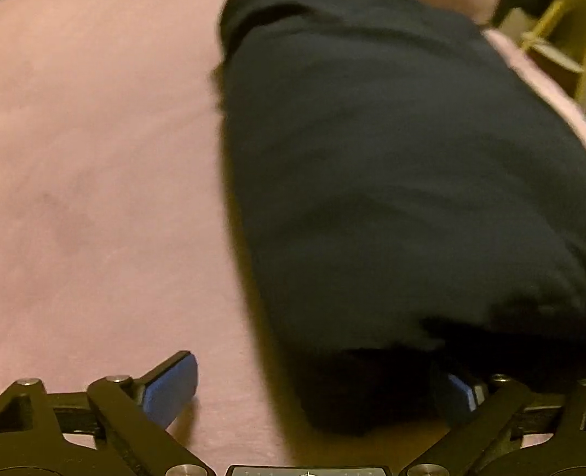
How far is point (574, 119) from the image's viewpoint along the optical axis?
489mm

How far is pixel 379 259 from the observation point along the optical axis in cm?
14.0

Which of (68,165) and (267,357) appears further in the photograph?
(68,165)

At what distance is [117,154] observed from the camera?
10.29 inches

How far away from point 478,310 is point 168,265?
151 mm

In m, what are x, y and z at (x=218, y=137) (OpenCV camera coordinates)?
(-0.053, -0.071, 0.286)

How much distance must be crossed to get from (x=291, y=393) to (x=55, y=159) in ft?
0.731

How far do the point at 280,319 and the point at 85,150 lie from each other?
20.6cm

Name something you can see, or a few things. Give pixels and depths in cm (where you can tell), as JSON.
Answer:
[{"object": "purple bed", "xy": [32, 169], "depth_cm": 24.6}, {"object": "dark navy garment", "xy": [404, 169]}]

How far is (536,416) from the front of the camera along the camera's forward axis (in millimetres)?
78

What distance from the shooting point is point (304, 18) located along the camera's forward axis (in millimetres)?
239

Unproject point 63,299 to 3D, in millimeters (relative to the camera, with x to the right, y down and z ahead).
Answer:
(-116, 30, 185)

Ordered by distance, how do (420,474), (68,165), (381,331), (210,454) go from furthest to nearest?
(68,165) → (210,454) → (381,331) → (420,474)

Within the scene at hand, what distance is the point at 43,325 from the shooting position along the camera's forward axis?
0.174 m

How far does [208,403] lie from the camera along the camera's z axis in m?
0.167

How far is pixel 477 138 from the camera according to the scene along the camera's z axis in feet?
0.528

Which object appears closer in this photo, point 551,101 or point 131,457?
point 131,457

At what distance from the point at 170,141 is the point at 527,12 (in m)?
2.400
